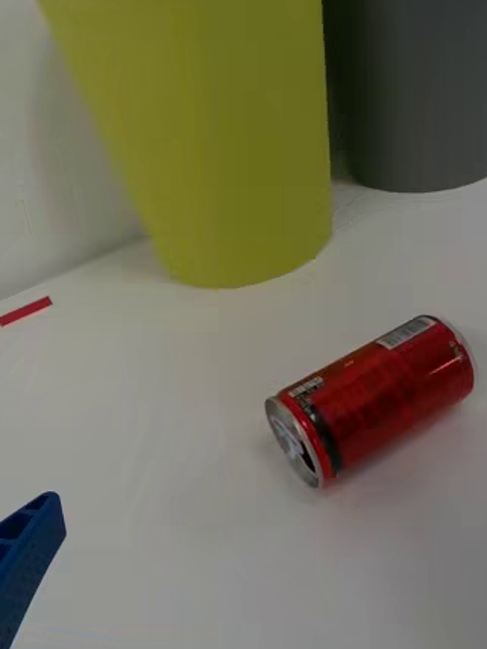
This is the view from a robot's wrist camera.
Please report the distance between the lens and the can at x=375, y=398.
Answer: 28.8 centimeters
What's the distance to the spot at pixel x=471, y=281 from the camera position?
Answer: 42.1 centimeters
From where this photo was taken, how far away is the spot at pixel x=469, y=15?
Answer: 44.8 centimeters
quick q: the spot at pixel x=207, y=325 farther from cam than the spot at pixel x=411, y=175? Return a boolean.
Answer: False
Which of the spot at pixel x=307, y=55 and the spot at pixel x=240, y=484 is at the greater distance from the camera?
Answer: The spot at pixel x=307, y=55
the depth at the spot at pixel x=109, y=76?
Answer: 38.7 centimeters
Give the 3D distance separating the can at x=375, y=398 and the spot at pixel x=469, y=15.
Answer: 33.6 centimeters
